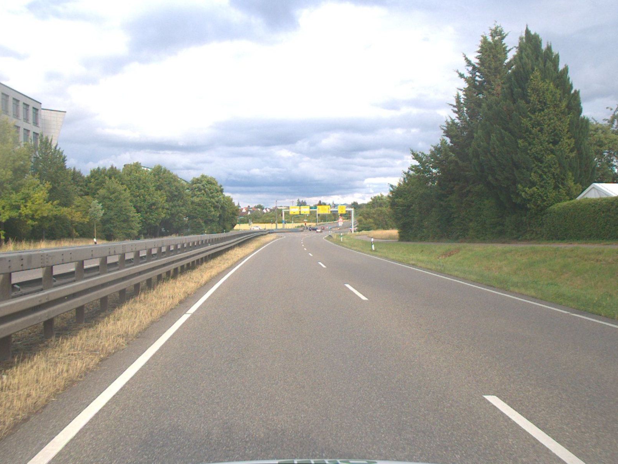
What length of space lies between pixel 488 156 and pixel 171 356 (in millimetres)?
33256

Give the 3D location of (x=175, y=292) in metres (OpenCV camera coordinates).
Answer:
(-2.94, 1.26, 13.67)

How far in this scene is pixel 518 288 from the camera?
633 inches

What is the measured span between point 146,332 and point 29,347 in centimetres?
188

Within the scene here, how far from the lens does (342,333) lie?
9302 mm

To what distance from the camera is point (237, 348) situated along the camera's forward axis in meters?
7.94

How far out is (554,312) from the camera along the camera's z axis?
11.9 metres

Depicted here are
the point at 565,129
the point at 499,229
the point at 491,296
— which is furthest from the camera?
the point at 499,229

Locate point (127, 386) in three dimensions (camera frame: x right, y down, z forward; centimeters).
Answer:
(-179, 145, 611)

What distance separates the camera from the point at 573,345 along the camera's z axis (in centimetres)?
843

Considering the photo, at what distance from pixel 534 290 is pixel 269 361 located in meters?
10.1

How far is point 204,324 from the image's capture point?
392 inches

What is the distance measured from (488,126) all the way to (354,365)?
113 feet

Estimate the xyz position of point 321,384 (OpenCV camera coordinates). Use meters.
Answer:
(0.13, 1.46, 6.28)

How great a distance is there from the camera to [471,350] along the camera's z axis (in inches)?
316

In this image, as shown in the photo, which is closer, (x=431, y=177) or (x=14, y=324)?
(x=14, y=324)

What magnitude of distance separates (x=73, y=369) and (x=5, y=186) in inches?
2061

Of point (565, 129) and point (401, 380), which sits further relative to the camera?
point (565, 129)

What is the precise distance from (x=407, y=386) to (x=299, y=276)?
14.1m

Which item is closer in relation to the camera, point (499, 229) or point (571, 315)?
point (571, 315)

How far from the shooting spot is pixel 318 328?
9785 mm

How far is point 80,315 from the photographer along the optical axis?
9502mm

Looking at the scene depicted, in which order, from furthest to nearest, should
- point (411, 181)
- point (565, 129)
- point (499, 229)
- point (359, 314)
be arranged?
point (411, 181)
point (499, 229)
point (565, 129)
point (359, 314)
